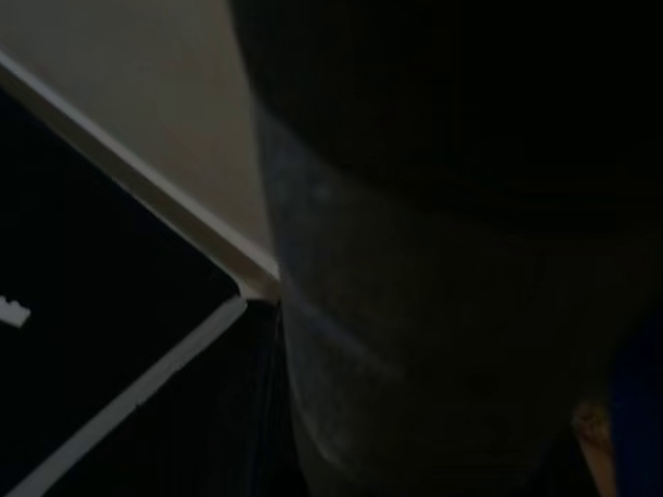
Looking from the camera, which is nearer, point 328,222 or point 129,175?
point 328,222

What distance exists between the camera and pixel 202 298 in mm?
852

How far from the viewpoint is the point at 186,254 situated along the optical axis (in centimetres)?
89.4

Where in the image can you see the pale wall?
(98, 62)

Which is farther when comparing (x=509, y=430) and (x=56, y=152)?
(x=56, y=152)

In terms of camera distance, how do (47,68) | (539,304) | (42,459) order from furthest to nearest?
(47,68), (42,459), (539,304)

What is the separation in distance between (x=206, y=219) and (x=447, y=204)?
0.811 meters

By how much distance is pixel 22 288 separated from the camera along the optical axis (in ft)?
2.780

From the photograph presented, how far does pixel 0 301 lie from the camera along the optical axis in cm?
83.4

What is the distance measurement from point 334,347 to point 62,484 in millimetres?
774

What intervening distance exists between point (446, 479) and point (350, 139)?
0.114ft

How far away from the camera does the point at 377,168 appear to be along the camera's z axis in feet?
0.154

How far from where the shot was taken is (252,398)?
0.231ft

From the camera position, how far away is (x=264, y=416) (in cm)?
6.7

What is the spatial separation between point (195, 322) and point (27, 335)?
22.6 cm

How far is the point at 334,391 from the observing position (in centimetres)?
5.7

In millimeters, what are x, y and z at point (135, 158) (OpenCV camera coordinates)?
(-293, -135, 873)

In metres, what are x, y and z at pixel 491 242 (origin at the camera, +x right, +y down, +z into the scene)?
(0.013, 0.000, 0.045)
